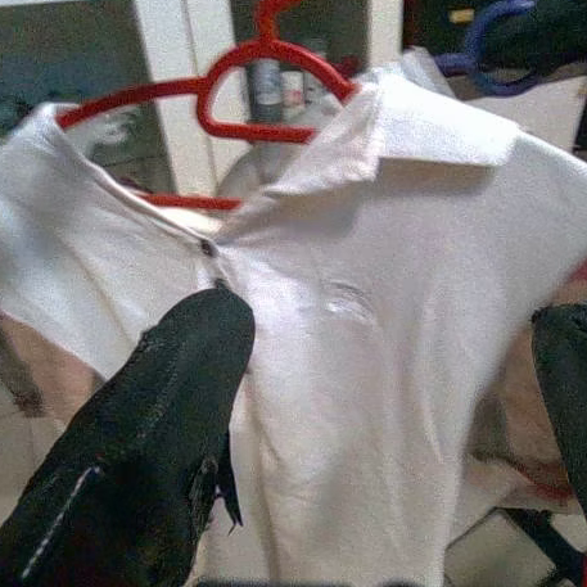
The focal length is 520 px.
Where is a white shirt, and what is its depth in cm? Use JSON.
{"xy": [409, 240], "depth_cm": 25.2}
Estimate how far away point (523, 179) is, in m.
0.23
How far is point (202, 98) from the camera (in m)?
0.24
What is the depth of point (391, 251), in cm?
25.8
